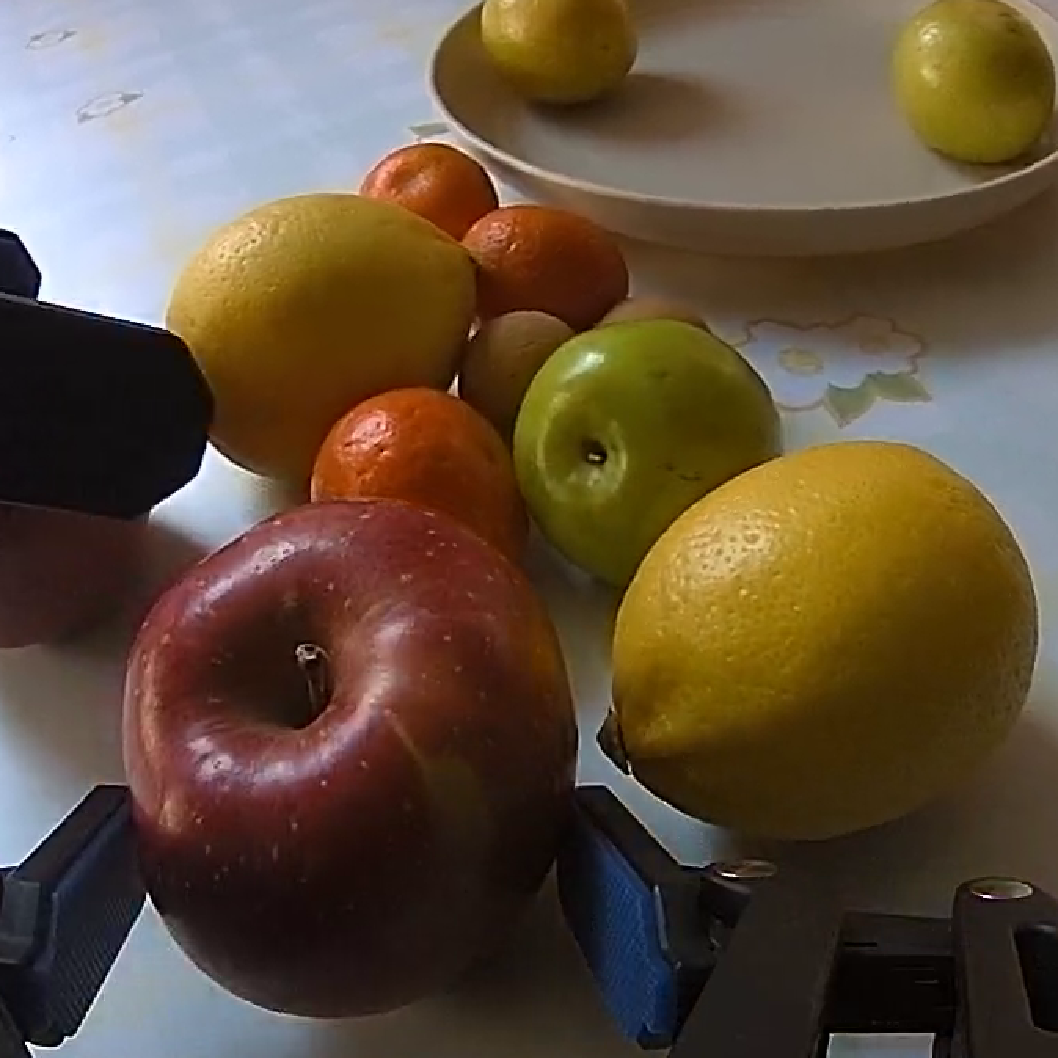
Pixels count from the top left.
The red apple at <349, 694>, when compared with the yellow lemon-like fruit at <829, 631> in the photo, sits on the left.
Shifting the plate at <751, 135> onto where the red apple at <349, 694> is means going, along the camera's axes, 113 mm to the left, 131 mm down and 181 mm back.
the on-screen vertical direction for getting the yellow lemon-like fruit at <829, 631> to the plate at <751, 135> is up
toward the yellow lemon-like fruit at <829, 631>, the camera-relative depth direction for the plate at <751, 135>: closer
